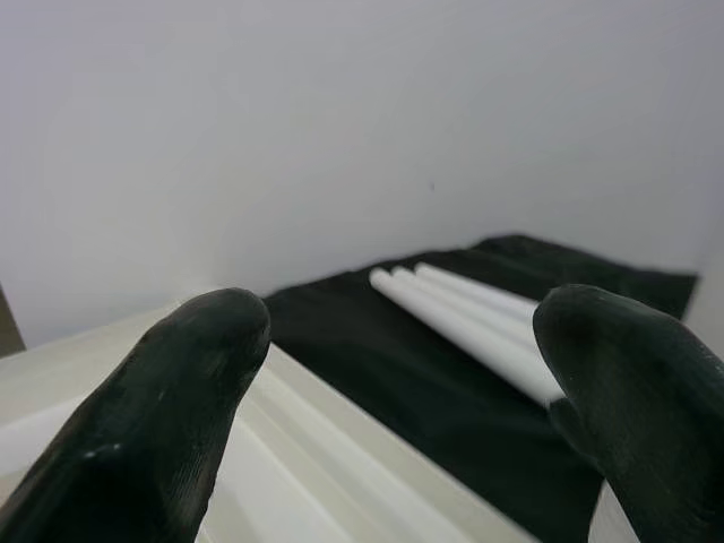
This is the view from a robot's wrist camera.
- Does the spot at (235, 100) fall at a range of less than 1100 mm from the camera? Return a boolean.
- true
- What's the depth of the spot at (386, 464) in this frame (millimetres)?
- Maybe 267 mm.
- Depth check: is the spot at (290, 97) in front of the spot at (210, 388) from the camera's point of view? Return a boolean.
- false
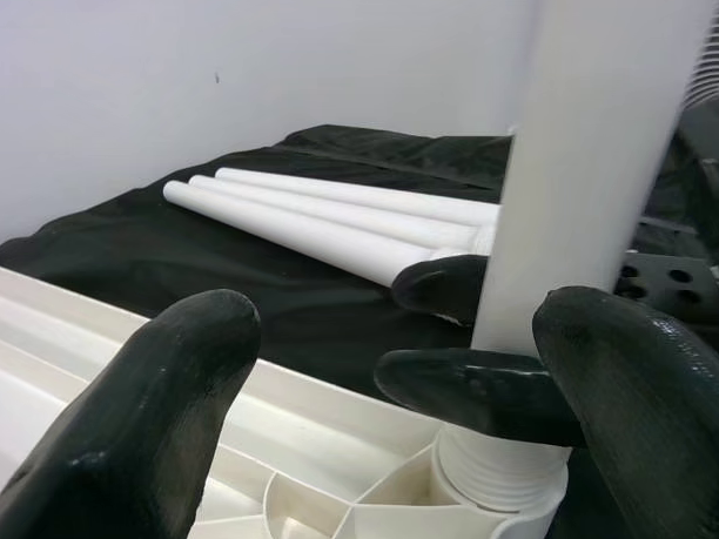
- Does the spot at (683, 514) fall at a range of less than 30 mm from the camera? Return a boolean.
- false
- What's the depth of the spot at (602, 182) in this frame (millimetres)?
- Maybe 118 mm.
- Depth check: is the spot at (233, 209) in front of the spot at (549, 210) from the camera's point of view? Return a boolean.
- false
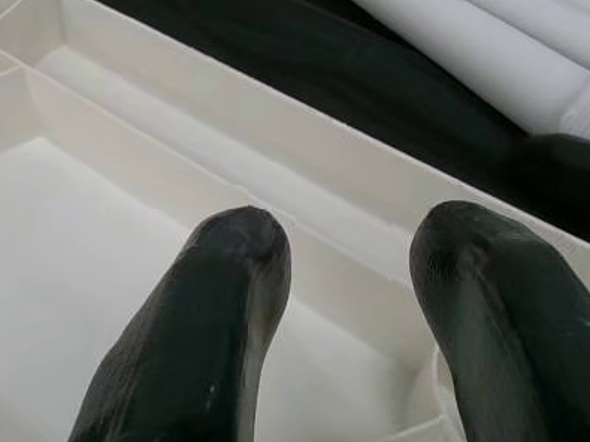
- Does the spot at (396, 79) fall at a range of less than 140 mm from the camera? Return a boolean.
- false
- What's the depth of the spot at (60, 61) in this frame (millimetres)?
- Maybe 292 mm.
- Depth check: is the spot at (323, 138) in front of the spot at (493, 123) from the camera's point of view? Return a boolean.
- true
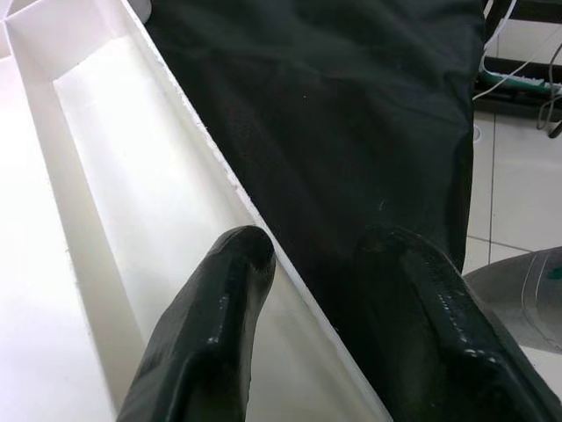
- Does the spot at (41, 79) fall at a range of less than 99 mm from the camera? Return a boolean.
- false
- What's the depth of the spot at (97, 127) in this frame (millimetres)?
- Maybe 181 mm.
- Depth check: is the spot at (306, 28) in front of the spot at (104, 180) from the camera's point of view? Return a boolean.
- false
